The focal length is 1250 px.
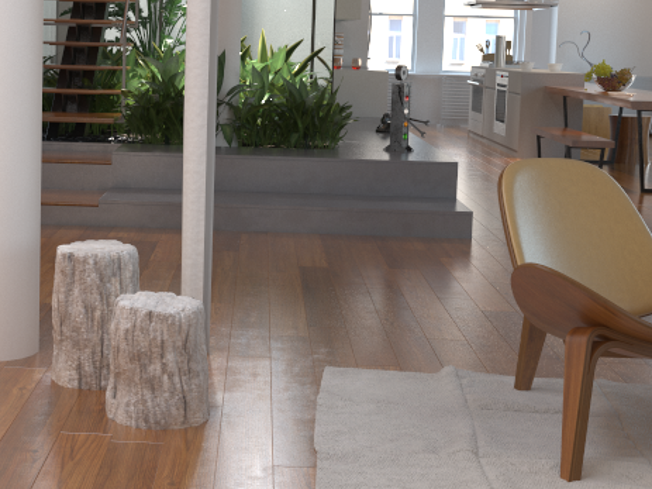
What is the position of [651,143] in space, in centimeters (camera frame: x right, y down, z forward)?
(375, -119, 1487)

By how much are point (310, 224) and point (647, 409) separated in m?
3.36

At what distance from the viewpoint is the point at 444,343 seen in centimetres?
460

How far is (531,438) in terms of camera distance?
3533mm

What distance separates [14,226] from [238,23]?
4.37 m

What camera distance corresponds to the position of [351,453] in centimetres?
331

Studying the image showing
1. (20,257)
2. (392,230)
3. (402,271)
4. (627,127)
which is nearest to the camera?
(20,257)

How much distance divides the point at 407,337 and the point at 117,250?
130 centimetres

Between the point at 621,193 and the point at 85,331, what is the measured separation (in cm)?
168

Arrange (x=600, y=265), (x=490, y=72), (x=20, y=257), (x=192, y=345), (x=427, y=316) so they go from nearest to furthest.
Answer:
1. (x=192, y=345)
2. (x=600, y=265)
3. (x=20, y=257)
4. (x=427, y=316)
5. (x=490, y=72)

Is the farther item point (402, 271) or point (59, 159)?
point (59, 159)

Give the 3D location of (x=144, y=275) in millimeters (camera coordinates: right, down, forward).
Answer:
(-819, 141, 5603)

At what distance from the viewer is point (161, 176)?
753cm

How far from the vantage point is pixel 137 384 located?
11.3ft

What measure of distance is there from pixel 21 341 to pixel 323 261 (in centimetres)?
231

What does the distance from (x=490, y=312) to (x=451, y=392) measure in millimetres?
1310

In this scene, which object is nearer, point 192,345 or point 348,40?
point 192,345

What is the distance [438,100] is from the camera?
16979 mm

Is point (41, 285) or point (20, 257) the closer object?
point (20, 257)

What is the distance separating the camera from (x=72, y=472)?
3069mm

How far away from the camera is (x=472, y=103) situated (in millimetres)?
14802

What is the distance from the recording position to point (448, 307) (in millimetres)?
5216

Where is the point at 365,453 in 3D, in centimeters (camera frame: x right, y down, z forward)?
(10, 54, 331)
